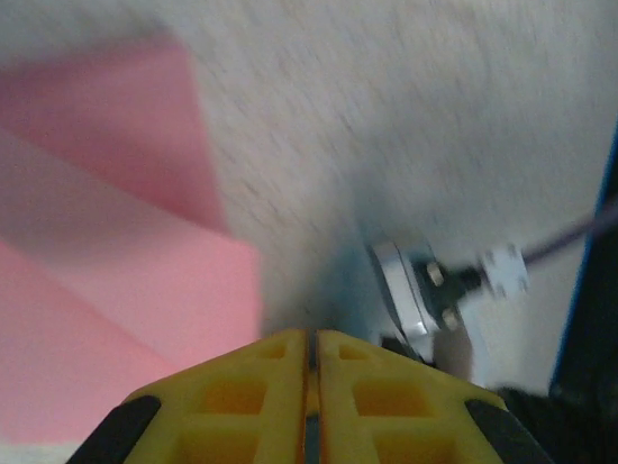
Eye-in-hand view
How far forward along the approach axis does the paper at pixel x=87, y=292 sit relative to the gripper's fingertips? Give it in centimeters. 4.5
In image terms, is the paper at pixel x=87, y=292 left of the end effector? yes
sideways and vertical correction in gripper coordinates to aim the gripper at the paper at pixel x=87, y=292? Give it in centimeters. left 7.5, down 2.2
